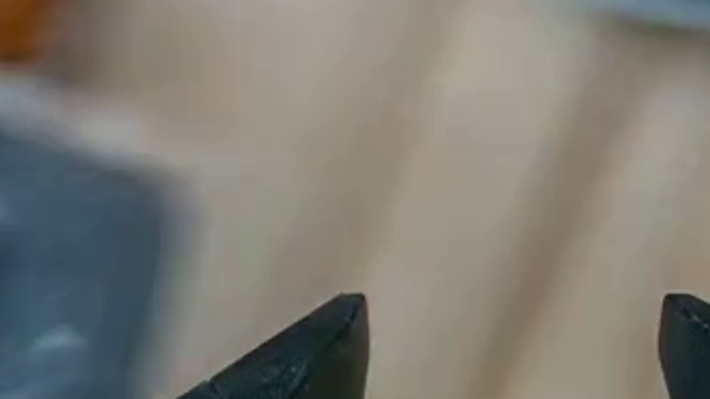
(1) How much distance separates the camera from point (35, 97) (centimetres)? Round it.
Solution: About 33 centimetres.
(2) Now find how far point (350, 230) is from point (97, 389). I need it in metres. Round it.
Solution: It comes to 0.13 metres.
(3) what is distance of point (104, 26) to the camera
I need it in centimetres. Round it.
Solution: Roughly 32 centimetres.
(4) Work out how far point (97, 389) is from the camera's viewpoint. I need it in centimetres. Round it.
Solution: Roughly 30 centimetres.
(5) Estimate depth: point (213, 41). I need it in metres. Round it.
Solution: 0.29 metres.
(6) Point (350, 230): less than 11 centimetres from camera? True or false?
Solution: False
